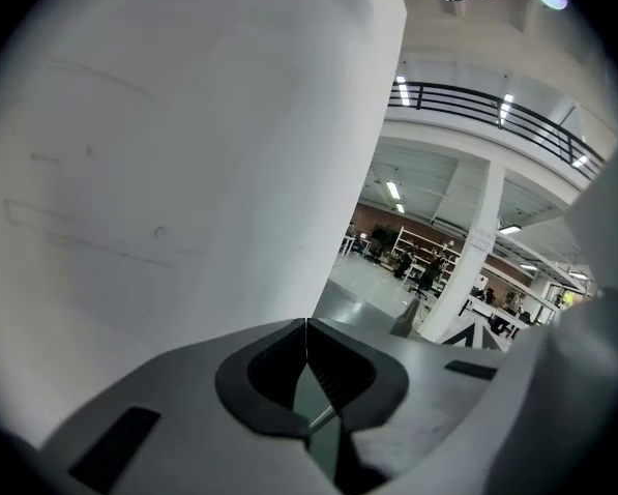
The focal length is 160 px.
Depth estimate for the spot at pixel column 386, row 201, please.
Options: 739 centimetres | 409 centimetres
409 centimetres

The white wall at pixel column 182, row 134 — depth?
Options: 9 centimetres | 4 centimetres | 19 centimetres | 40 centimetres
9 centimetres

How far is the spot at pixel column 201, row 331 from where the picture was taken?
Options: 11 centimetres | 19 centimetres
19 centimetres

